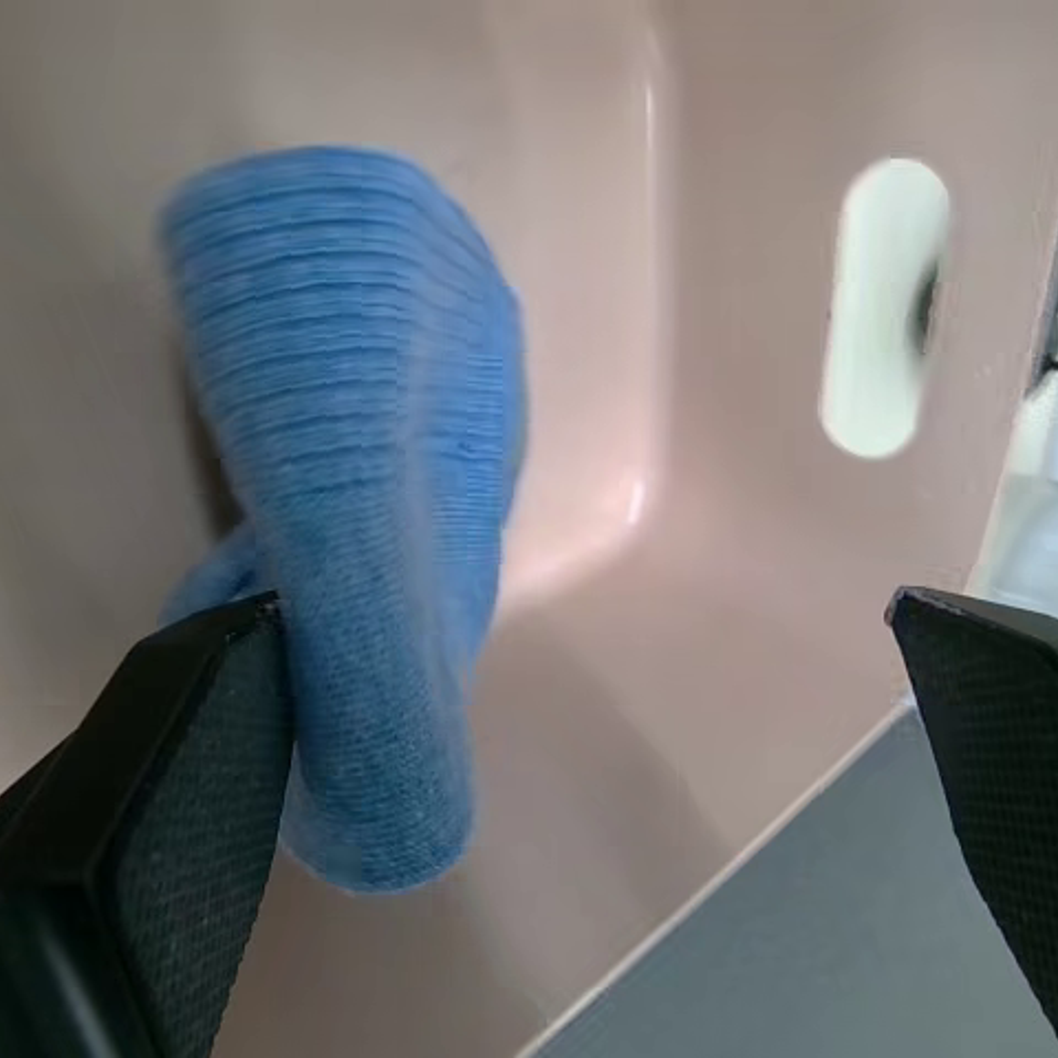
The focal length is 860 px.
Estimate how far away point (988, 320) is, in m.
0.189
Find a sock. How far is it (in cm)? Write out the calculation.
Location: (378, 490)
Endpoints: (342, 148), (347, 886)
Size in pixels = sqrt((347 - 342)^2 + (886 - 148)^2) = 738 px
Physical size ≈ 8.1 cm
Distance from the camera = focal length * physical size / size in pixels = 860 * 8.1 / 738 = 9.4 cm
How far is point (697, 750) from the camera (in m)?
0.186
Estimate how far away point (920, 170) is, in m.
0.182
